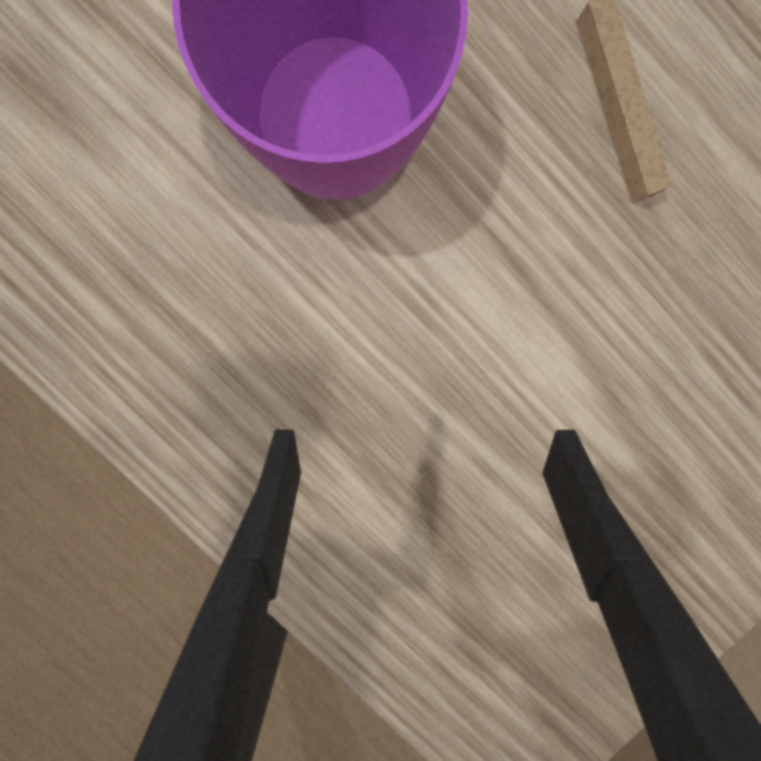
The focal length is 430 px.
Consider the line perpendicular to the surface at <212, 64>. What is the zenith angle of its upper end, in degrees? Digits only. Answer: 83
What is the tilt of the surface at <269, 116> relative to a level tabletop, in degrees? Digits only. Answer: 0
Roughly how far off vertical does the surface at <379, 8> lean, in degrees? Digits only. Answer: 11
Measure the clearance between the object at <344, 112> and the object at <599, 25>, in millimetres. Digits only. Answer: 84
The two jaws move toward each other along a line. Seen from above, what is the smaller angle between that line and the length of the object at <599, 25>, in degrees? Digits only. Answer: 70
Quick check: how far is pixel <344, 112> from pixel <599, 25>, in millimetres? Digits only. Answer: 125
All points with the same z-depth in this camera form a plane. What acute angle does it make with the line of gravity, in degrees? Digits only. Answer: 86
